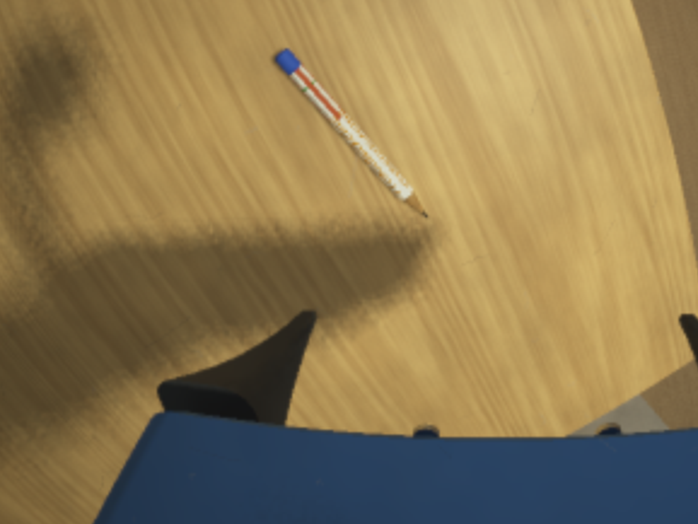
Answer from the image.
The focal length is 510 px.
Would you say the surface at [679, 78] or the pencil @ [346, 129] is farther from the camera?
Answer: the surface at [679, 78]
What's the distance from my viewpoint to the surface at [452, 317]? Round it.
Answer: 0.28 metres
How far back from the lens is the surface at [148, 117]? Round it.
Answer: 0.22 metres
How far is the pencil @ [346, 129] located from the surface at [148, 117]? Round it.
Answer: 0.09 metres
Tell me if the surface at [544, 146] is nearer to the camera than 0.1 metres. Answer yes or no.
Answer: no
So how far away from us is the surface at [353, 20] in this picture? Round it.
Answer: 0.21 metres
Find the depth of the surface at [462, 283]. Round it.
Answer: 0.27 metres
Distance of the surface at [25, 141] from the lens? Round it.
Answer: 0.22 metres
